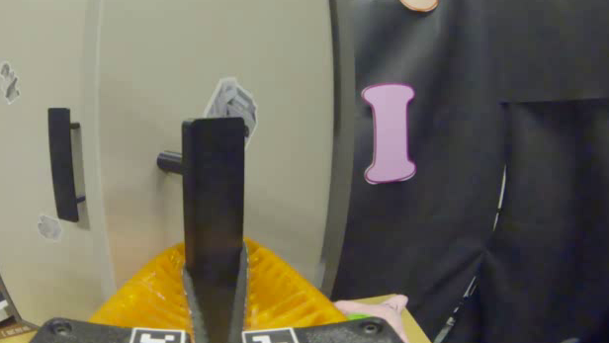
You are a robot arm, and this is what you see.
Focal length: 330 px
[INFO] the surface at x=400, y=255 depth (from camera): 50 centimeters
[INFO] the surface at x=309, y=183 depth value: 17 centimeters
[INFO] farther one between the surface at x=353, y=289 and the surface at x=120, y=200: the surface at x=353, y=289
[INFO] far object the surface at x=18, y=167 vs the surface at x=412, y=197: the surface at x=412, y=197
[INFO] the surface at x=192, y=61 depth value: 13 centimeters
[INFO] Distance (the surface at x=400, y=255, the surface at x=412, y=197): 11 centimeters
